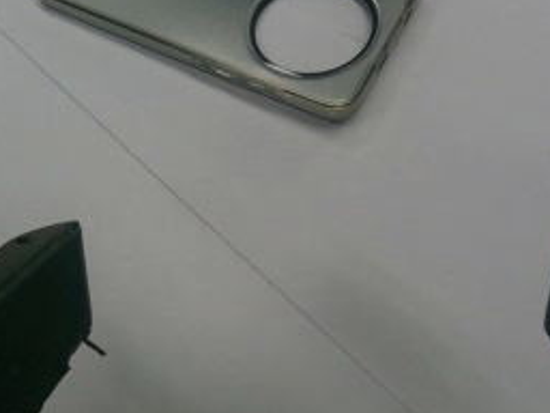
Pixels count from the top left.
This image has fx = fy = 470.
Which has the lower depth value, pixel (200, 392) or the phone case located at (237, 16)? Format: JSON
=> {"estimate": "pixel (200, 392)"}
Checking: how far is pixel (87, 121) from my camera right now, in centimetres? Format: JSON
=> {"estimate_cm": 19.5}
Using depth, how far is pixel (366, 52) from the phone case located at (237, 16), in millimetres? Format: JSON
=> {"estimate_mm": 60}
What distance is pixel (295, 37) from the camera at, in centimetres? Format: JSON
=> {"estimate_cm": 20.1}
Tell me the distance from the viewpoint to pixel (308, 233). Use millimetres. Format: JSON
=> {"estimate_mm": 170}
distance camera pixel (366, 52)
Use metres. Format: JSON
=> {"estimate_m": 0.192}
